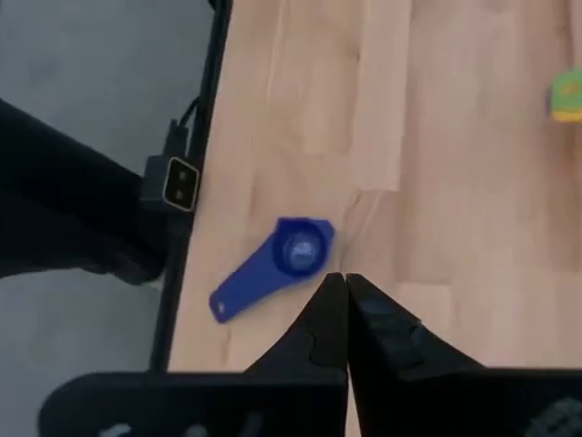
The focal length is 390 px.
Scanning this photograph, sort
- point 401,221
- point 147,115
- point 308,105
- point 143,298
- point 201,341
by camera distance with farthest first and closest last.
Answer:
point 147,115 > point 143,298 > point 308,105 > point 201,341 > point 401,221

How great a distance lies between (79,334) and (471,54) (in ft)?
4.771

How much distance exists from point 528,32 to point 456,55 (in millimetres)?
63

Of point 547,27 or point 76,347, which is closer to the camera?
point 547,27

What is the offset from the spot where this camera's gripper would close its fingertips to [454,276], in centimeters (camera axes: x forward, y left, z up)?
(20.1, -11.5, -2.7)

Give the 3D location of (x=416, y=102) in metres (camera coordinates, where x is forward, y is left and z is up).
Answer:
(0.353, -0.114, 0.105)

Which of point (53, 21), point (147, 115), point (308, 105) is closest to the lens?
point (308, 105)

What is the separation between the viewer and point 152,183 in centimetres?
34.7

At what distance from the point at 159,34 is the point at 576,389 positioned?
68.57 inches

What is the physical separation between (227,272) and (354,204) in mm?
132

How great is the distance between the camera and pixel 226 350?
0.350m

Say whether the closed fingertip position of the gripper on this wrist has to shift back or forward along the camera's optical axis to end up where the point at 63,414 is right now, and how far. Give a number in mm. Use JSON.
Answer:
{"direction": "back", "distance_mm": 72}

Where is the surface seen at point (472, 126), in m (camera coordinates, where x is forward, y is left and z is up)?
(0.333, -0.157, 0.079)

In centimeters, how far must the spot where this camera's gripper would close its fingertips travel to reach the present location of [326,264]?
23.5

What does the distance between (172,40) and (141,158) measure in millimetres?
474

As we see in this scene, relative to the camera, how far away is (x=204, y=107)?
417mm

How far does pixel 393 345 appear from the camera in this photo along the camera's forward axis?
6.6 cm

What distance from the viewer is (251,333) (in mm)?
347

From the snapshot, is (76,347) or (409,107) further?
(76,347)

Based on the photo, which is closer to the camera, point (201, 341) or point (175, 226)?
point (201, 341)

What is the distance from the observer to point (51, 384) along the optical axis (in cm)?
136.1

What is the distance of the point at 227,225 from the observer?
0.378m

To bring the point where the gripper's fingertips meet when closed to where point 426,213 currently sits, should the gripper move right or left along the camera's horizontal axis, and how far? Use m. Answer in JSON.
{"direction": "right", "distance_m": 0.098}

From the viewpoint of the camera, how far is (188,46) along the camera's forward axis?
147.7 centimetres

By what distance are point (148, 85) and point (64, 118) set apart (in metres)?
0.372

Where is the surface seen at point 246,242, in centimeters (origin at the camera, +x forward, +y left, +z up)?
(36.8, 4.0, -2.2)

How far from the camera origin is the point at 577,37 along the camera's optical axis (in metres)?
0.325
